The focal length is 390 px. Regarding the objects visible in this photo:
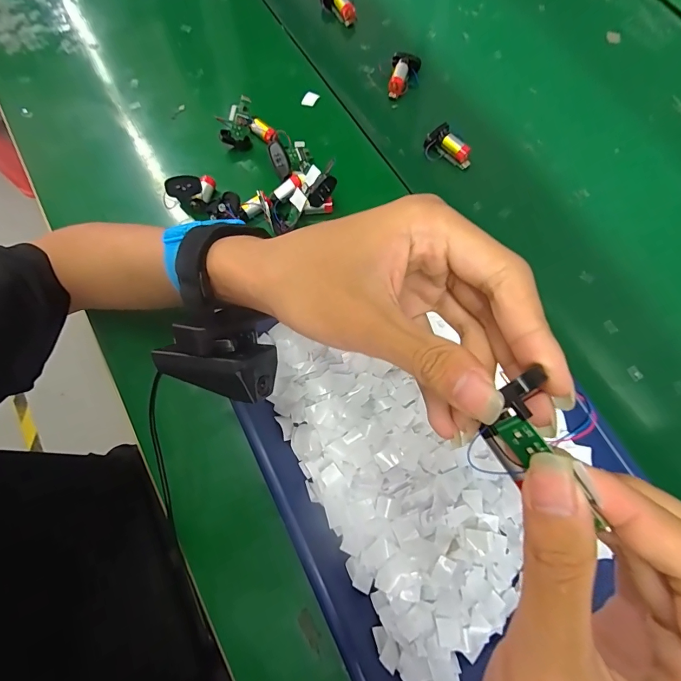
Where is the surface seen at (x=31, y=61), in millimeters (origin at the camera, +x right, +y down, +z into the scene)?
(-370, -334, 468)

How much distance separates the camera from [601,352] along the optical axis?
1.175 feet

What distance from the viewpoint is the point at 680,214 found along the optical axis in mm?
388

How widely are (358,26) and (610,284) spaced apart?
0.427m

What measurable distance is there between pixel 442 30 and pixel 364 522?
21.54 inches

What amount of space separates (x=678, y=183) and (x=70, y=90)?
67.0cm

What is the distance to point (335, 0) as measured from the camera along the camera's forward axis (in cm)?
48.0

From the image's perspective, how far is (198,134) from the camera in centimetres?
44.9

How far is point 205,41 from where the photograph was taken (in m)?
0.486

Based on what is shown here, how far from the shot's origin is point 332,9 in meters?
0.488

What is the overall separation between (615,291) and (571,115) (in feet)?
0.689

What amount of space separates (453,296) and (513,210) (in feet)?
0.935

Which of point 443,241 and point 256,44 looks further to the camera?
point 256,44

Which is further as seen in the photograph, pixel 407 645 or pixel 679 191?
pixel 679 191

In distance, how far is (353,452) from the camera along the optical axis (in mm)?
318

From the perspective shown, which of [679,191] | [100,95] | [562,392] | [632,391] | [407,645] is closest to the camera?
[562,392]

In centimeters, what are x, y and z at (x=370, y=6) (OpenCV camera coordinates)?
(3.8, -41.7, 48.8)

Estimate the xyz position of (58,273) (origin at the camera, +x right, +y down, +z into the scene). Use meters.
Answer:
(-0.209, -0.050, 0.290)

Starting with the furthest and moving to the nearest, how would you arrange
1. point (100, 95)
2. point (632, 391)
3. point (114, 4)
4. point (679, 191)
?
point (114, 4) > point (100, 95) > point (679, 191) > point (632, 391)

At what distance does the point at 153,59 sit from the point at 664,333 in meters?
0.639

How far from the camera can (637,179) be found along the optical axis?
399 mm

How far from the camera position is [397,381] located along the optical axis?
335 millimetres

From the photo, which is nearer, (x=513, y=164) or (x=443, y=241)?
(x=443, y=241)
